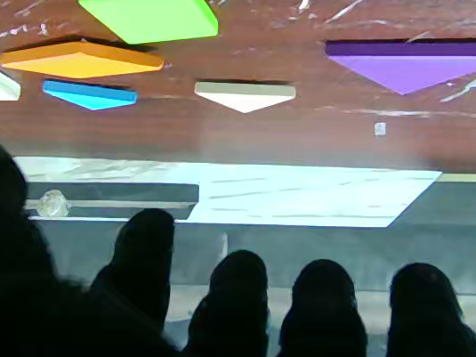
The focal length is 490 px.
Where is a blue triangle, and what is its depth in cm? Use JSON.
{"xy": [98, 97], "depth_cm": 34.2}
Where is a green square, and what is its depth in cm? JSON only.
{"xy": [153, 8], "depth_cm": 20.8}
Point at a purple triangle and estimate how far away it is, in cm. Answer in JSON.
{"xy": [406, 66], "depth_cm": 26.1}
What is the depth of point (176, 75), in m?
0.312
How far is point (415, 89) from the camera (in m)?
0.316
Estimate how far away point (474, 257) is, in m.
0.612
